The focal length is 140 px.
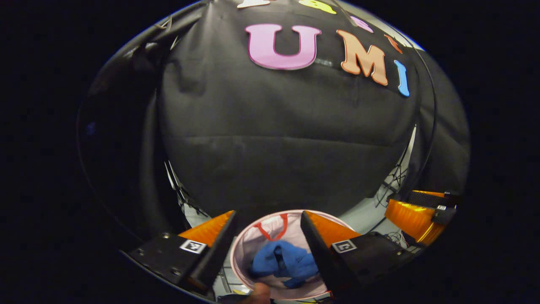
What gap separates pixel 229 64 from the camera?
0.367 metres

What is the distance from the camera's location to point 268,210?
64.7 centimetres

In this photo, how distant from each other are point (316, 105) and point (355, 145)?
272 mm

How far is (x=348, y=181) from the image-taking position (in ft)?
1.957

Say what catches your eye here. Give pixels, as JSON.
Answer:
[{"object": "blue cloth", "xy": [283, 264]}, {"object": "hamper", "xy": [253, 236]}]

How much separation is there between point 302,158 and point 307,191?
0.204 metres

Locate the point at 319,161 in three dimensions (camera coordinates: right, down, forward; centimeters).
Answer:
(21.1, 3.6, 54.1)

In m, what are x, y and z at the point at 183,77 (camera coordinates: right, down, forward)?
(-0.316, -0.318, 0.341)

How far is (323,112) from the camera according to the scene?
1.508ft

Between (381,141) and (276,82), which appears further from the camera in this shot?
(381,141)

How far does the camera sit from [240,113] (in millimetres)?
449

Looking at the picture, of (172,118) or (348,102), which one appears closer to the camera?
(172,118)

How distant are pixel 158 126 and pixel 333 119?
2.220 feet

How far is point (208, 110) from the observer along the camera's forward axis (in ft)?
1.383

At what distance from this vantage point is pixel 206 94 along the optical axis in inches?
15.71

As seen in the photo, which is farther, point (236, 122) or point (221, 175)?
point (221, 175)

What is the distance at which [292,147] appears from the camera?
511mm

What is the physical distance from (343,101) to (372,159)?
0.376 m
